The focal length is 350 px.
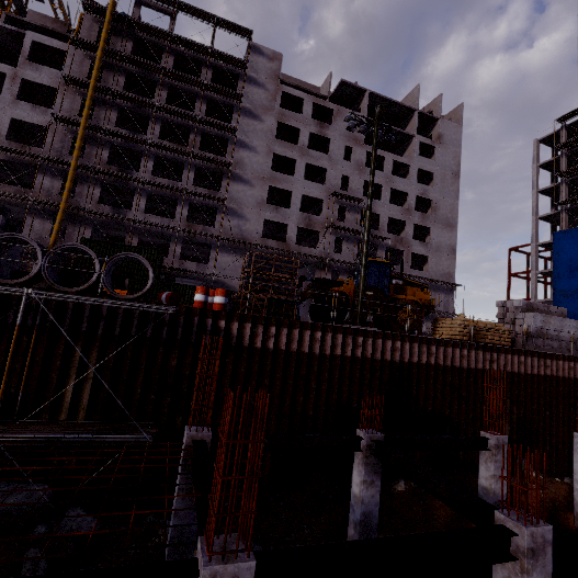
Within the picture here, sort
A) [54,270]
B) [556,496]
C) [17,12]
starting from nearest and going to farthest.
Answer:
[54,270]
[556,496]
[17,12]

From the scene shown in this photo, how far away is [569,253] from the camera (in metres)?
40.6

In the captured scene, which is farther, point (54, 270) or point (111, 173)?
point (111, 173)

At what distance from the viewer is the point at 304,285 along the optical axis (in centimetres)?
4022

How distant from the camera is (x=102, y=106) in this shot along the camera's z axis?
35322 mm

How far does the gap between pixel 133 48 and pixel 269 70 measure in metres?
14.9

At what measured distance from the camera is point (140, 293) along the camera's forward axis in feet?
43.8

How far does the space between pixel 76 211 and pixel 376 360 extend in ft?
104

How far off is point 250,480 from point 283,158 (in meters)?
42.0

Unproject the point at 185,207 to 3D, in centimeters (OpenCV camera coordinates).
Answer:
(-1056, -849, 3694)

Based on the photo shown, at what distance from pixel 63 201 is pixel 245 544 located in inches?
1362

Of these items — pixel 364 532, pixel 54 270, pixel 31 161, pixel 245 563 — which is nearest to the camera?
pixel 245 563

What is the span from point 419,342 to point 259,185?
28.8 metres

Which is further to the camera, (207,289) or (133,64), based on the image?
(133,64)

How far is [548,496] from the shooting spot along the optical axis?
14.6 m

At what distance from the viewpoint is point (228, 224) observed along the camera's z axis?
38.2 m

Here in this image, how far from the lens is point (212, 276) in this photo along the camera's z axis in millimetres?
36956

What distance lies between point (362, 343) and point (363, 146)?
119ft

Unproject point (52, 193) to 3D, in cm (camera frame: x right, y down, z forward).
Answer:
(-2158, -883, 3350)

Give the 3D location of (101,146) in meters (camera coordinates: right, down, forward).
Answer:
(-18.08, -13.92, 35.02)

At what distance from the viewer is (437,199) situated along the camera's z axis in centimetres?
4718

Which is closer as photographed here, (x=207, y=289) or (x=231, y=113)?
(x=207, y=289)

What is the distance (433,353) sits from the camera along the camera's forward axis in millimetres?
16447
